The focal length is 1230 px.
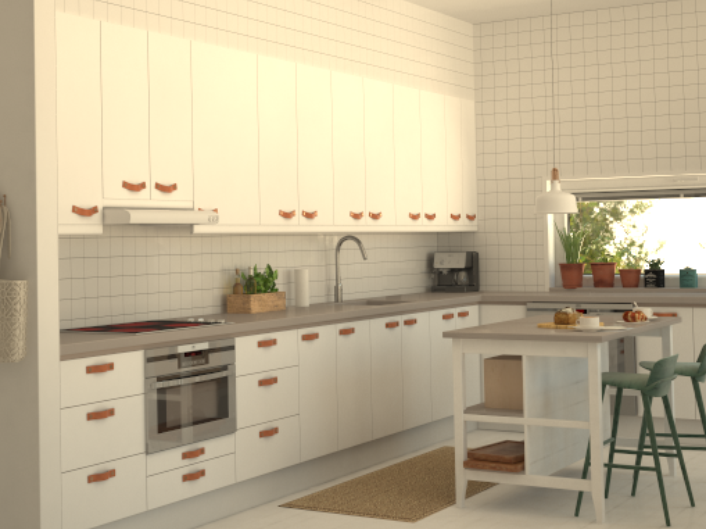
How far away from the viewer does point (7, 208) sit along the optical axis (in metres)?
4.70

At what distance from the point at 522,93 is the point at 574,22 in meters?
0.62

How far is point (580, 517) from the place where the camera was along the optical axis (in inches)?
235

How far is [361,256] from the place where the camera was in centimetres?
824

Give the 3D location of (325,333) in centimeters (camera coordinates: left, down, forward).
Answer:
(15, 37, 670)

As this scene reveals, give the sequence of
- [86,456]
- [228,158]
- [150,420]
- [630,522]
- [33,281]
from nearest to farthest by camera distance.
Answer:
[33,281] < [86,456] < [150,420] < [630,522] < [228,158]

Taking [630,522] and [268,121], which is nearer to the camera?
[630,522]

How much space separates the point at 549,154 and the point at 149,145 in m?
3.95

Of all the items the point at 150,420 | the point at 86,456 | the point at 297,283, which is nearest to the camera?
the point at 86,456

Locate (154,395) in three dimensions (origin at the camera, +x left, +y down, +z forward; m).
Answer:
(0.87, 0.57, 5.36)

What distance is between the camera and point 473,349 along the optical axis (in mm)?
6099

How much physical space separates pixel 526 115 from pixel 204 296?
3305 millimetres

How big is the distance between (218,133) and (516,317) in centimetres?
303

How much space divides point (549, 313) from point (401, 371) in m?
1.32

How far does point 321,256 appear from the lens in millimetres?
7774

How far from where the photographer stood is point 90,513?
5.01 meters

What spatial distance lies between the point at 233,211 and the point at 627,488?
2.52m

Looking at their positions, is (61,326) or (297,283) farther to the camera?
(297,283)

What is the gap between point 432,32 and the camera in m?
8.49

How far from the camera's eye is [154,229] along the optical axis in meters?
6.28

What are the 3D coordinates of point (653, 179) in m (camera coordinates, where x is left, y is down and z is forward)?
(-2.07, -0.59, 8.67)

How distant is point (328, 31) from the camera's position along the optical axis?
284 inches

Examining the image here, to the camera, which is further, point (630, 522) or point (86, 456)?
point (630, 522)
